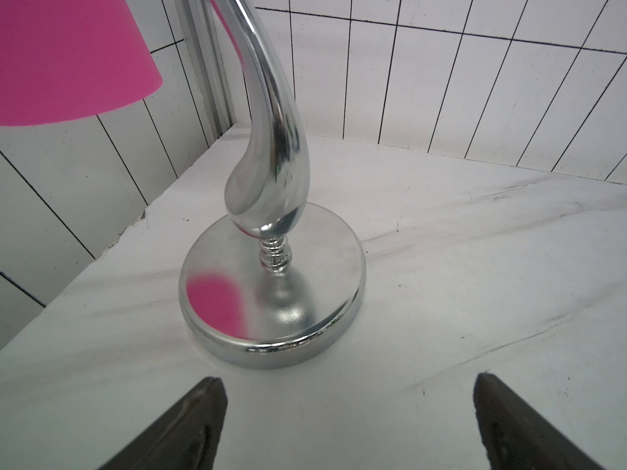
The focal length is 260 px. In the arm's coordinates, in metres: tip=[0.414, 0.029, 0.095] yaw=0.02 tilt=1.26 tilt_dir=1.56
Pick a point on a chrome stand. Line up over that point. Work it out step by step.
Chrome stand: pixel (272, 291)
Where the gripper would land: (325, 435)
Error right in the picture ≈ -0.042 m
Error up in the picture ≈ 0.078 m
Picture right, in the arm's axes = (cos(yaw), sin(yaw)) = (cos(0.02), sin(0.02)) = (1.000, 0.020)
Picture up, in the arm's axes = (-sin(yaw), cos(yaw)) = (-0.020, 1.000)
Move = error right × picture right + error up × picture up = -0.042 × (1.000, 0.020) + 0.078 × (-0.020, 1.000) = (-0.044, 0.077) m
Target = tip + move = (0.414, 0.029) + (-0.044, 0.077) = (0.370, 0.106) m
Distance to move = √((-0.044)² + 0.077²) = 0.089 m
Already lined up (within 0.02 m)? 0.089 ≥ 0.02, so no
